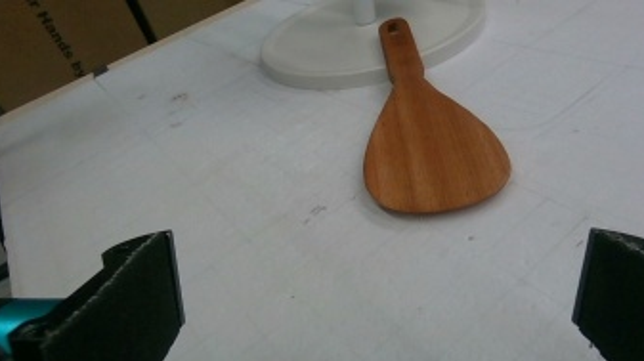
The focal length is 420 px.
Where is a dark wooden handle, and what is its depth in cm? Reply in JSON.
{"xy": [404, 62], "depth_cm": 29.4}
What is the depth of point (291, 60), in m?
0.361
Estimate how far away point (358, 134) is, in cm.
27.3
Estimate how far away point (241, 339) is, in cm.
18.2
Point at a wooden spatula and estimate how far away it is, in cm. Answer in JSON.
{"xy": [438, 161], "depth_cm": 22.1}
